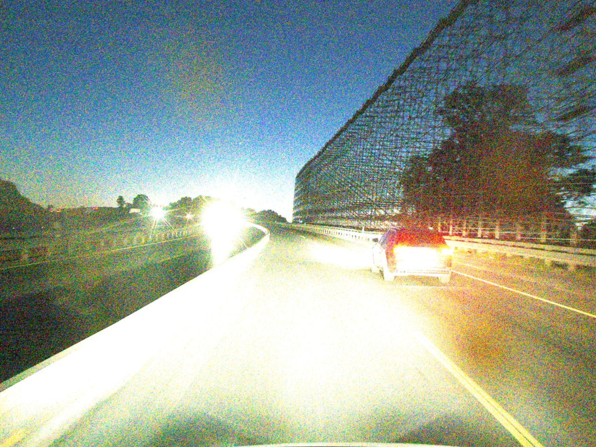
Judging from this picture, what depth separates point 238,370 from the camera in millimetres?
6407

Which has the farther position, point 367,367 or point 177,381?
point 367,367

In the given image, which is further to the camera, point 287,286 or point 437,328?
point 287,286

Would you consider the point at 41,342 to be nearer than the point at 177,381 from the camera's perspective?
No

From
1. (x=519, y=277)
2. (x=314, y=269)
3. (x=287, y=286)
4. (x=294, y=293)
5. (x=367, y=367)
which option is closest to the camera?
(x=367, y=367)

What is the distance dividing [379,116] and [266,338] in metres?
65.4

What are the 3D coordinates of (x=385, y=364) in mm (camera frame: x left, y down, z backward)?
(-981, 1501, -6698)

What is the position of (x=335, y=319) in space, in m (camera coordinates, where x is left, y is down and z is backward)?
(-0.61, 1.50, -9.80)

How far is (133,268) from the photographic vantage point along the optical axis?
62.1ft

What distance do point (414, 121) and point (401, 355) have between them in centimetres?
4763

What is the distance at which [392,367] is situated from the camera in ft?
21.7

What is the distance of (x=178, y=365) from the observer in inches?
261

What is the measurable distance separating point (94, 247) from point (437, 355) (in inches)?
996

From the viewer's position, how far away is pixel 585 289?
1526 cm

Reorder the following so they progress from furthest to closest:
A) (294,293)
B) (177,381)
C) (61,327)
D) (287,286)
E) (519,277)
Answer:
1. (519,277)
2. (287,286)
3. (294,293)
4. (61,327)
5. (177,381)

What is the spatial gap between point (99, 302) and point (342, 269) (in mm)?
10195

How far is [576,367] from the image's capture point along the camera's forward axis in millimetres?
6725

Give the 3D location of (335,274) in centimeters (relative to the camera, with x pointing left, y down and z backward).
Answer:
(-113, 145, -1804)

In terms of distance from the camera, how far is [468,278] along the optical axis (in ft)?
59.1

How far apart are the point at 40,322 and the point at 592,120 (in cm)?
2766

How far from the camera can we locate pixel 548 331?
29.8 feet

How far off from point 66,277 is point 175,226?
102 feet

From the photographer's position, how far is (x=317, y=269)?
1946cm
